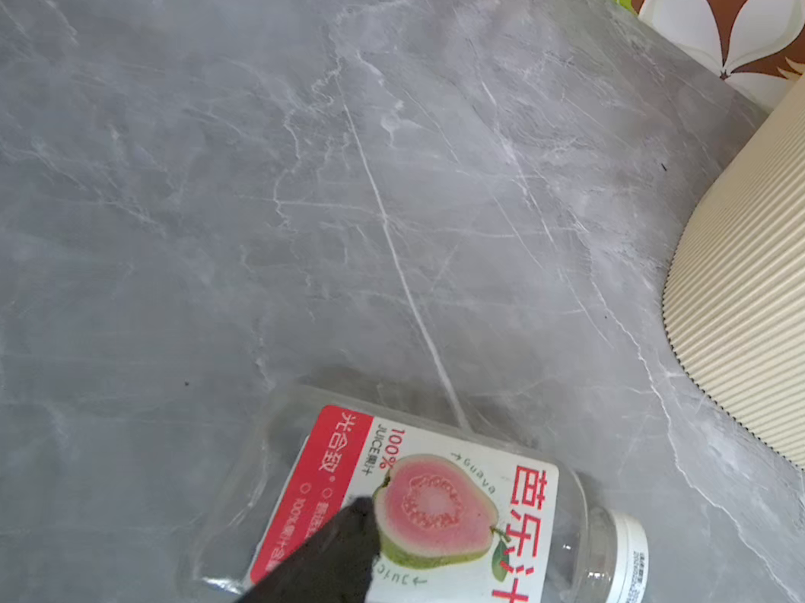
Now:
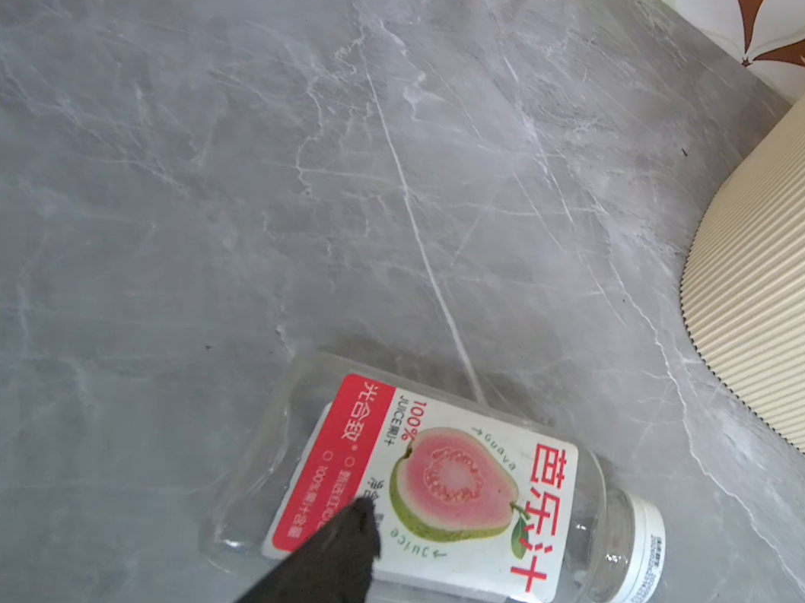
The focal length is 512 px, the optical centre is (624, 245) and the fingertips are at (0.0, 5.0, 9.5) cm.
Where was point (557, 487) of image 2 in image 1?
[537, 508]
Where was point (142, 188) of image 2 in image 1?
[119, 228]
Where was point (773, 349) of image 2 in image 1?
[755, 359]
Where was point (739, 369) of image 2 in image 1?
[722, 380]
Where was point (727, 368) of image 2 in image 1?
[710, 380]
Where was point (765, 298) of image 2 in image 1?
[744, 309]
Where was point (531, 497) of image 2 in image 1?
[511, 520]
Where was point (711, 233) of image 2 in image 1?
[692, 246]
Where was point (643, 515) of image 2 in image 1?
[625, 532]
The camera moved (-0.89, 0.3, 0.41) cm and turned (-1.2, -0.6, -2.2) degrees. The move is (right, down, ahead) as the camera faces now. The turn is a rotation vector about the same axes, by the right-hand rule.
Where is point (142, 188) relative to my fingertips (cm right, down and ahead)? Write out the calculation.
In image 1: (119, 228)
Lens distortion: small
Corrected for the turn = (119, 228) rotated by (1.2, 0.6, 2.2) degrees = (130, 198)
Disparity in x = 130 - 142 = -12 px
Pixels from centre = 130 - 624 = -494 px
Depth = (focal length · move right - pixels from centre · move ahead) / disparity = (512 · (-0.89) - (-494) · 0.41) / (-12) = (-455.68 - (-202.54)) / (-12) = -253.14 / (-12) = 21.1 cm
Right of the camera ≈ -19.9 cm
Down from the camera ≈ -2.2 cm
From the fingertips = (right, down, depth) - fingertips = (-19.9, -2.2, 21.1) - (0.0, 5.0, 9.5) = (-19.9, -7.2, 11.6) cm
Between the fingers? no
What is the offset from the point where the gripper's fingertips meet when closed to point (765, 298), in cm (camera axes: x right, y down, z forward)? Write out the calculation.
In image 1: (744, 309)
Lens distortion: small
Corrected for the turn = (744, 309) rotated by (1.2, 0.6, 2.2) degrees = (747, 303)
Disparity in x = 747 - 765 = -18 px
Pixels from centre = 747 - 624 = 123 px
Depth = (focal length · move right - pixels from centre · move ahead) / disparity = (512 · (-0.89) - 123 · 0.41) / (-18) = (-455.68 - 50.43) / (-18) = -506.11 / (-18) = 28.1 cm
Right of the camera ≈ 7.8 cm
Down from the camera ≈ 2.7 cm
From the fingertips = (right, down, depth) - fingertips = (7.8, 2.7, 28.1) - (0.0, 5.0, 9.5) = (7.8, -2.3, 18.6) cm
Between the fingers? no
